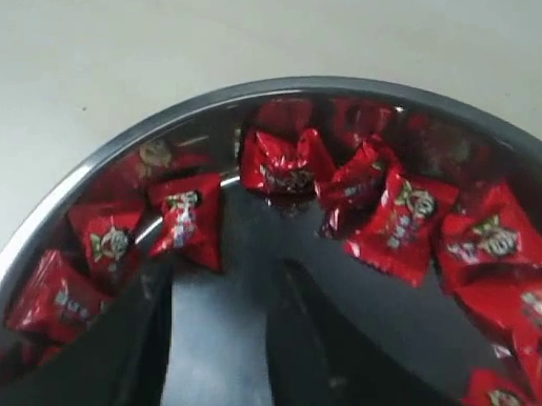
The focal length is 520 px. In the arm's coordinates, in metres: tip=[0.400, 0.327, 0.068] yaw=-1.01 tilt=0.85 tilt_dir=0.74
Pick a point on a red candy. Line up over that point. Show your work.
Red candy: pixel (393, 243)
Going straight down, the gripper lands at: (259, 343)
Gap right in the image ~ 0.050 m
Gap up in the image ~ 0.033 m
Image right, in the arm's axes = (cos(yaw), sin(yaw)) = (cos(-1.01), sin(-1.01)) = (0.532, -0.847)
Image up, in the arm's axes = (-sin(yaw), cos(yaw)) = (0.847, 0.532)
Move = gap right * image right + gap up * image up = 0.050 * (0.532, -0.847) + 0.033 * (0.847, 0.532) = (0.055, -0.025) m
New position = tip + move = (0.400, 0.327) + (0.055, -0.025) = (0.455, 0.302) m
Distance to move = sqrt(0.055**2 + (-0.025)**2) = 0.060 m
Lined up to begin with (within 0.02 m)? 0.060 >= 0.02, so no
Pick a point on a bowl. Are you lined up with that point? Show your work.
Bowl: pixel (449, 142)
Going straight down, the gripper lands at: (259, 343)
Gap right in the image ~ 0.073 m
Gap up in the image ~ 0.067 m
Image right, in the arm's axes = (cos(yaw), sin(yaw)) = (cos(-1.01), sin(-1.01)) = (0.532, -0.847)
Image up, in the arm's axes = (-sin(yaw), cos(yaw)) = (0.847, 0.532)
Move = gap right * image right + gap up * image up = 0.073 * (0.532, -0.847) + 0.067 * (0.847, 0.532) = (0.096, -0.026) m
New position = tip + move = (0.400, 0.327) + (0.096, -0.026) = (0.496, 0.301) m
Distance to move = sqrt(0.096**2 + (-0.026)**2) = 0.099 m
Lined up (within 0.02 m)? 0.099 >= 0.02, so no
